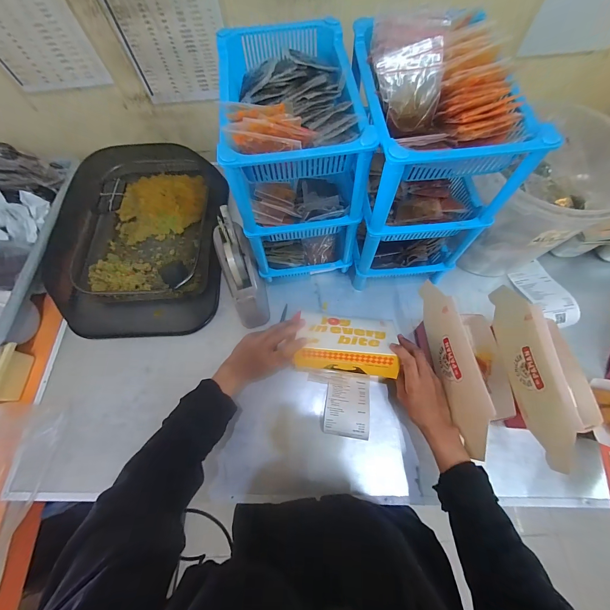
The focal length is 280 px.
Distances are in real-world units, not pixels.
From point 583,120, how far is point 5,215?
1191 mm

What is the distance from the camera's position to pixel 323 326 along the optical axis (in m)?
0.505

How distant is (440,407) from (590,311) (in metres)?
0.428

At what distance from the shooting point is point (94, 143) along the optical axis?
71.4 cm

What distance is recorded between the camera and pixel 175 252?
683 millimetres

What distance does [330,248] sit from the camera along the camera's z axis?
0.631 m

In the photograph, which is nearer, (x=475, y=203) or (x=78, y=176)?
(x=475, y=203)

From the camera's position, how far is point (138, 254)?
67.2cm

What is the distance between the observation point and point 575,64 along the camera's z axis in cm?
62.4

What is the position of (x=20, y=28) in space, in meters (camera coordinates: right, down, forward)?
(-0.530, -0.516, 0.531)

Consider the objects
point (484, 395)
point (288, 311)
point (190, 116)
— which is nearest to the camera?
point (484, 395)

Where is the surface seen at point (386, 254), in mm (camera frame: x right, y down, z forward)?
(171, -106, 598)

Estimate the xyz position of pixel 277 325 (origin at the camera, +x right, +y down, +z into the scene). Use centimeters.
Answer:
(-5.0, 3.8, 51.3)

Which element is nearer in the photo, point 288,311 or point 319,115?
point 319,115

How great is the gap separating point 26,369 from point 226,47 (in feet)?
2.345

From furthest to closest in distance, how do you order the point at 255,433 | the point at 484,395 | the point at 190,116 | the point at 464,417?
the point at 190,116, the point at 255,433, the point at 464,417, the point at 484,395

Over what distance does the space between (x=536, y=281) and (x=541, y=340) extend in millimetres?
267

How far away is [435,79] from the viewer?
364 mm

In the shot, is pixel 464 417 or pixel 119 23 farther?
pixel 119 23

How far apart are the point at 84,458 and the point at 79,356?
7.66 inches

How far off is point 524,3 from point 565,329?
622mm

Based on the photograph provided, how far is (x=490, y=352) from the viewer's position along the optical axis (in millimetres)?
520

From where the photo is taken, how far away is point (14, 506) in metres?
0.505
